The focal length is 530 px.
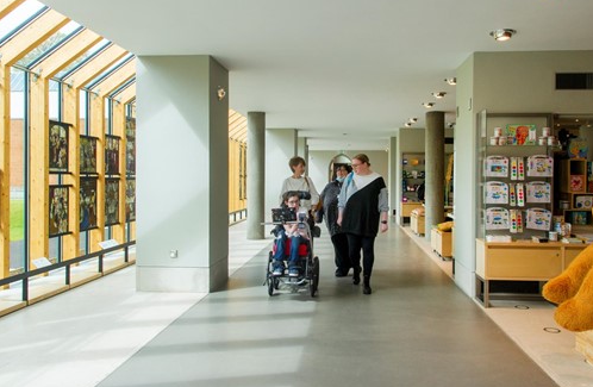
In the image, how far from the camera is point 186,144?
6.51 meters

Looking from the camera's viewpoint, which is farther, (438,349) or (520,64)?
(520,64)

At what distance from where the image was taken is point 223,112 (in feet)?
23.3

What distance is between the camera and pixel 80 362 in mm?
4066

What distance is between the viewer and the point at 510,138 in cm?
573

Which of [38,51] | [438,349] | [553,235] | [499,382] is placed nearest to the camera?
[499,382]

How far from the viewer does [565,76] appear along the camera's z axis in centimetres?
591

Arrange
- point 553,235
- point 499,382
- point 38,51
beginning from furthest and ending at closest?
point 38,51
point 553,235
point 499,382

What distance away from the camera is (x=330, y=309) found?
222 inches

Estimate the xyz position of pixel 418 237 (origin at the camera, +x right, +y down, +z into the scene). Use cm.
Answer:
(289, 104, 1252)

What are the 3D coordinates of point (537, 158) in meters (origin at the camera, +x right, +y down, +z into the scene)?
(2.61, -0.37, 5.67)

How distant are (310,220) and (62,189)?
3.54m

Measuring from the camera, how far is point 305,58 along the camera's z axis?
6.64 m

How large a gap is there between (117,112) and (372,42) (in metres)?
5.24

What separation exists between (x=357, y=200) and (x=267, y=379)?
307 centimetres

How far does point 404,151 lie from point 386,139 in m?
5.63

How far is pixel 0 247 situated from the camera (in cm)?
598

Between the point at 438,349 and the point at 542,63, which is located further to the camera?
the point at 542,63

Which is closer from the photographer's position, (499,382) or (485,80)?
(499,382)

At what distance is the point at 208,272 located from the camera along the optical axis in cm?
652

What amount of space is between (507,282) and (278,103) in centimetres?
598

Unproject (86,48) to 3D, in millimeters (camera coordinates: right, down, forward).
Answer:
(-2692, -1865, 6928)

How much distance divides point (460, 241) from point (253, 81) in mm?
3954
